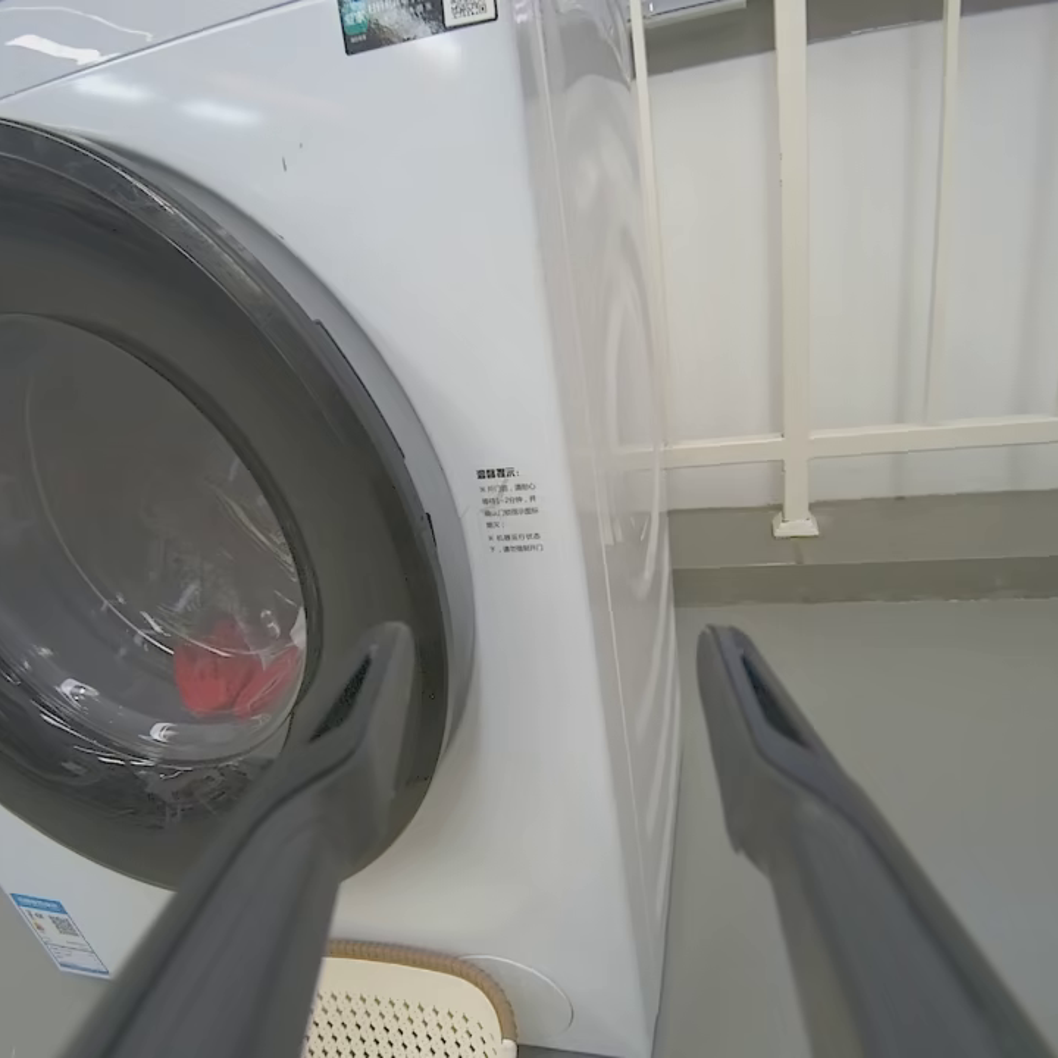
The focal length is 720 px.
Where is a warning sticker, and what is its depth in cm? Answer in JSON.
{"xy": [509, 490], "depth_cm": 36.6}
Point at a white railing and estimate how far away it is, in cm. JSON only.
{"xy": [797, 445], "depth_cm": 127.6}
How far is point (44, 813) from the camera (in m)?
0.53
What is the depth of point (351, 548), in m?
0.35
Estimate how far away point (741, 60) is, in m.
1.12
